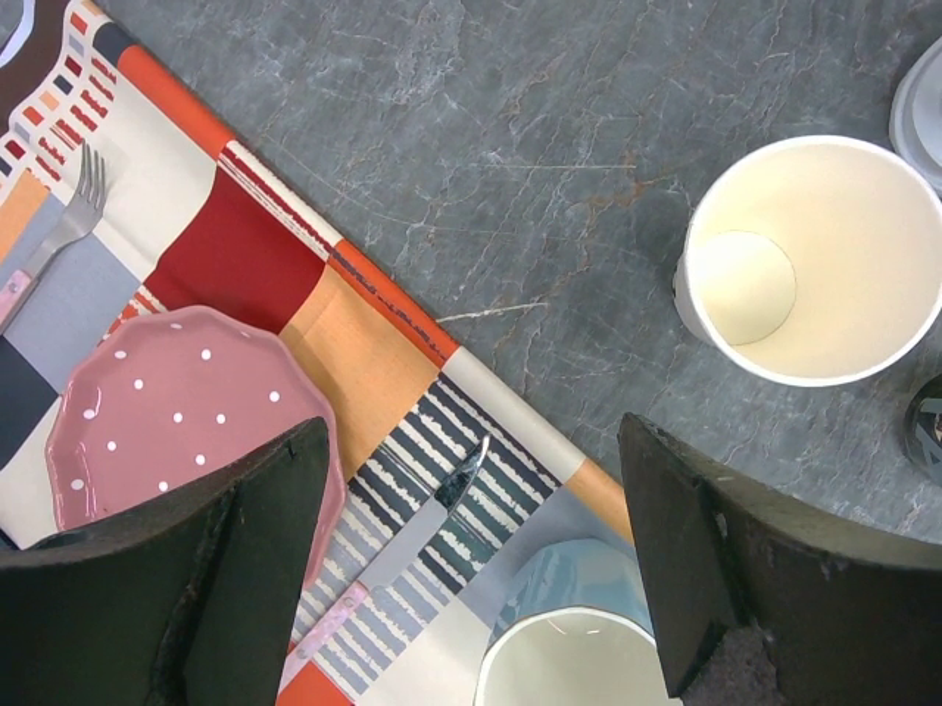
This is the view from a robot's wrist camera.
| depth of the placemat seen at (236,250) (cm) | 35 |
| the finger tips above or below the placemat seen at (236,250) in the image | below |
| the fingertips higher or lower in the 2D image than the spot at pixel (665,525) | higher |
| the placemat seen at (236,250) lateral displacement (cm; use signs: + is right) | -15 |
